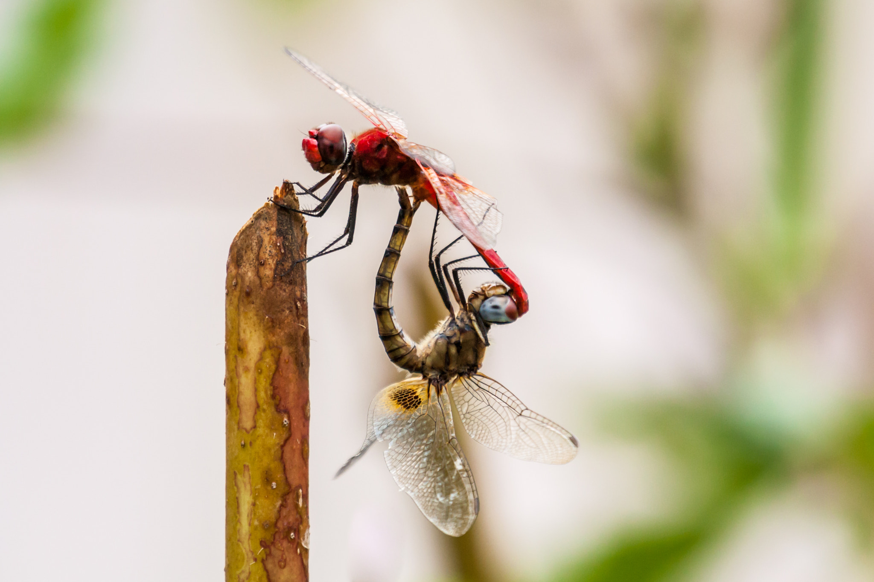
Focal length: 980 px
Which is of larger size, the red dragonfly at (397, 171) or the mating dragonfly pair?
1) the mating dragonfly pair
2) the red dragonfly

1) the mating dragonfly pair

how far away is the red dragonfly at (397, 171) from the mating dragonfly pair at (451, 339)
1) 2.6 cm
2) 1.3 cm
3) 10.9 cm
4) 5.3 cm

1) 2.6 cm

